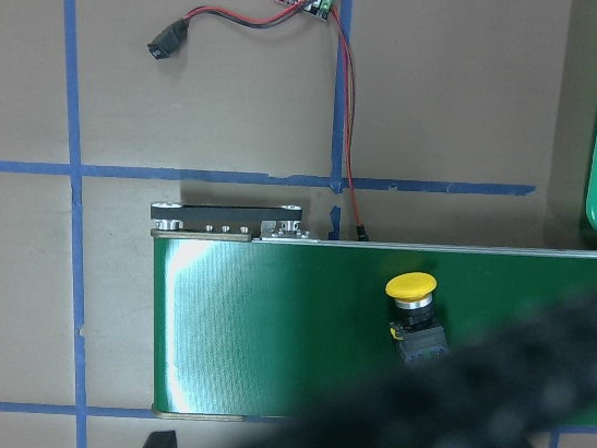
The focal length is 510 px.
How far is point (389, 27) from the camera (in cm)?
44.5
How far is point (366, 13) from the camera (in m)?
0.443
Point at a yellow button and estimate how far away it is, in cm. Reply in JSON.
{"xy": [409, 287], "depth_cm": 40.2}
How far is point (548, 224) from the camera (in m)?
0.479
